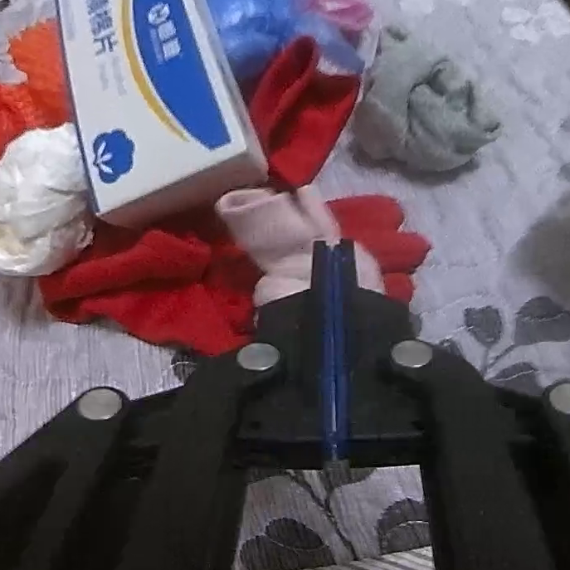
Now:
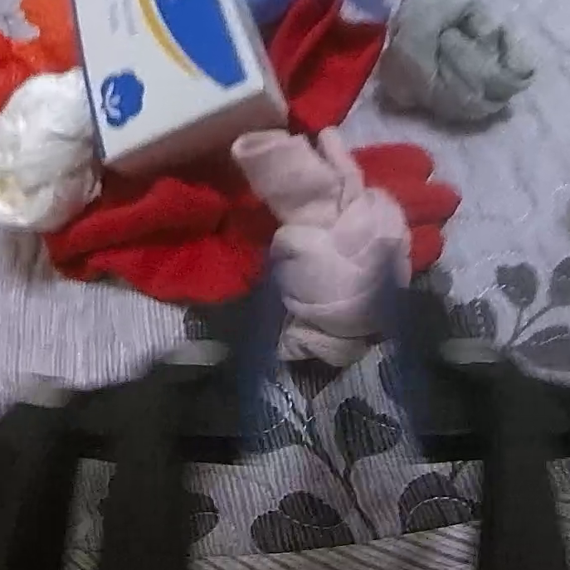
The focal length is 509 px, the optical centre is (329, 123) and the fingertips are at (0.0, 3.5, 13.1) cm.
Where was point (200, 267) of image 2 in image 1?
[187, 313]
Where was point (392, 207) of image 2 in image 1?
[365, 257]
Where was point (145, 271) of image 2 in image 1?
[135, 315]
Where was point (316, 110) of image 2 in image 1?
[294, 164]
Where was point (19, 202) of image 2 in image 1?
[16, 250]
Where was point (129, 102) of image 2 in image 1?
[120, 159]
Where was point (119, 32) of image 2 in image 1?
[110, 91]
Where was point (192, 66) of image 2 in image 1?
[179, 127]
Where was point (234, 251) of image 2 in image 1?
[219, 298]
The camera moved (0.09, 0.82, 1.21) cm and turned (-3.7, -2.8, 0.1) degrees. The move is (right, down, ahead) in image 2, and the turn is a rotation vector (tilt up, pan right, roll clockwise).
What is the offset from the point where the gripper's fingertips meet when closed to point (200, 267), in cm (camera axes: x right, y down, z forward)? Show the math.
Same point in image 1: (187, 313)
Lens distortion: too large to triangulate
Depth by eye ≈ 15.6 cm
Right of the camera ≈ -4.2 cm
Down from the camera ≈ 4.6 cm
From the fingertips = (right, down, depth) - fingertips = (-4.2, 4.6, 15.6) - (0.0, 3.5, 13.1) = (-4.2, 1.1, 2.5) cm
Between the fingers? no
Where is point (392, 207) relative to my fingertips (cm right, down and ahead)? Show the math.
Same point in image 1: (365, 257)
Lens distortion: too large to triangulate
Depth by eye ≈ 14.3 cm
Right of the camera = (x - centre x) × depth / focal length = (392 - 329) × 14.3 / 509 = 1.8 cm
Down from the camera = (y - centre y) × depth / focal length = (207 - 123) × 14.3 / 509 = 2.4 cm
From the fingertips = (right, down, depth) - fingertips = (1.8, 2.4, 14.3) - (0.0, 3.5, 13.1) = (1.8, -1.1, 1.2) cm
Between the fingers? maybe
